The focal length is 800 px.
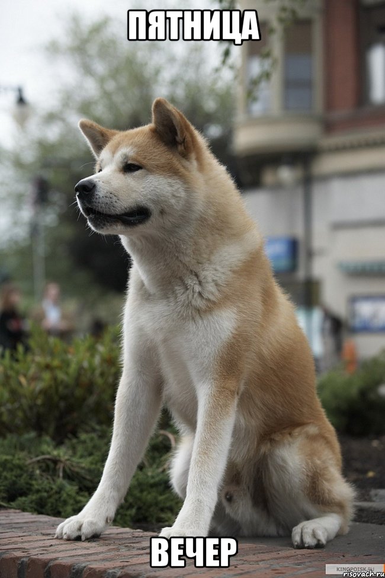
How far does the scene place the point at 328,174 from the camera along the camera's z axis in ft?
80.0

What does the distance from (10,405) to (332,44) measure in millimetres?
20461

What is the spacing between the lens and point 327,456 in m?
4.16

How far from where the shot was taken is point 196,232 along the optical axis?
3.94m

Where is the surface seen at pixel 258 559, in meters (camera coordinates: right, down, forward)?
(0.29, 1.20, 3.55)

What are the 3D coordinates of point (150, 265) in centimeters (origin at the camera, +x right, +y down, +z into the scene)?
(-21, -12, 395)

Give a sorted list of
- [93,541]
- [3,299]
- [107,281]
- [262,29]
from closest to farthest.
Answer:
[93,541], [3,299], [262,29], [107,281]

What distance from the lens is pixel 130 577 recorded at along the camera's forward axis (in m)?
3.24

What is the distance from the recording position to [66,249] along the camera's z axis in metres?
35.6

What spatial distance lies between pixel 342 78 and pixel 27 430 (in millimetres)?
20165

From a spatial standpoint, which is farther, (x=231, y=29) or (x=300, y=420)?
(x=231, y=29)

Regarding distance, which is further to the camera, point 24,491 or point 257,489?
point 24,491

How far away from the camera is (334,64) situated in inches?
951

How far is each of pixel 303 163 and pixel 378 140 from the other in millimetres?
2611

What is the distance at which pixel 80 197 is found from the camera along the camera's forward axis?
12.5ft

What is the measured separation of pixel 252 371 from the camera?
13.0 feet

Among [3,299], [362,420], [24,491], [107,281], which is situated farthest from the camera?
[107,281]

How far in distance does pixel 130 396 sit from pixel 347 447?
364 cm

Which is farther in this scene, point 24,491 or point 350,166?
point 350,166

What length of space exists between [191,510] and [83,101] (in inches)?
1335

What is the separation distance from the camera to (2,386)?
651 cm

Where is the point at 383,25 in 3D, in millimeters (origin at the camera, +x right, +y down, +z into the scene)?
(5560, -7672, 23359)

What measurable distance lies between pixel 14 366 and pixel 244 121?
63.4 feet
